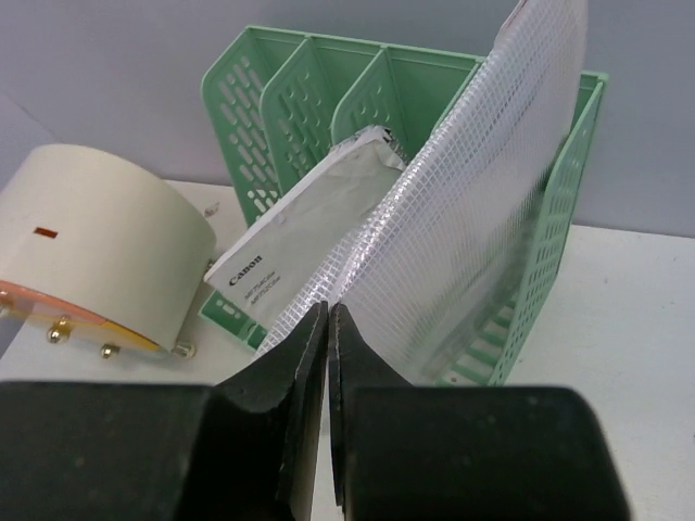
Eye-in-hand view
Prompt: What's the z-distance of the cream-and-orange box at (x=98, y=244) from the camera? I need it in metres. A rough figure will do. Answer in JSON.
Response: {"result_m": 0.43}

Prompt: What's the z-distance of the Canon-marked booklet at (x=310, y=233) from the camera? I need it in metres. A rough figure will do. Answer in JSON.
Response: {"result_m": 0.33}

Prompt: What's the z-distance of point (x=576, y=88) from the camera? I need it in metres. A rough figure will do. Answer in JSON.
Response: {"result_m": 0.23}

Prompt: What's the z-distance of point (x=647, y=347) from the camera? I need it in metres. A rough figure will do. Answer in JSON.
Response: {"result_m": 0.42}

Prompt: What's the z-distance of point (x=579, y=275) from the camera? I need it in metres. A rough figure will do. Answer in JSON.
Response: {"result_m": 0.47}

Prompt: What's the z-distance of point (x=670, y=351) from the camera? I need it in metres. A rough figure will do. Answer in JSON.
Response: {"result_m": 0.41}

